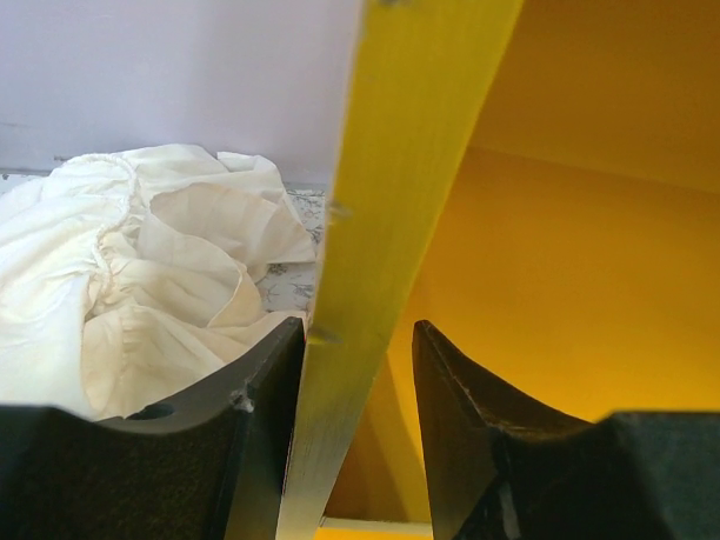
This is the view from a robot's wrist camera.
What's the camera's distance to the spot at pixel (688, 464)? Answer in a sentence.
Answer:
Looking through the camera, the spot at pixel (688, 464) is about 0.031m away.
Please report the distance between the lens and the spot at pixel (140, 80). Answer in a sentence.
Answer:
The spot at pixel (140, 80) has a depth from the camera of 0.450m.
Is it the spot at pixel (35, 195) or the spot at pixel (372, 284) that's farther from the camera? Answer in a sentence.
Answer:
Comparing how far the spot at pixel (35, 195) and the spot at pixel (372, 284) are from the camera, the farther is the spot at pixel (35, 195).
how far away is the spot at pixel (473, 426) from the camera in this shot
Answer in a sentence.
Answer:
Measured from the camera, the spot at pixel (473, 426) is 0.068m away.
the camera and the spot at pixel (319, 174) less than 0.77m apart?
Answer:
yes
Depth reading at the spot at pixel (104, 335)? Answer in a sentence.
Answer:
The z-distance from the camera to the spot at pixel (104, 335) is 0.281m.
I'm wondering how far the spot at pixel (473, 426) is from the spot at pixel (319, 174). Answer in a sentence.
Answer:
A string stretched from the spot at pixel (319, 174) to the spot at pixel (473, 426) would measure 0.513m.
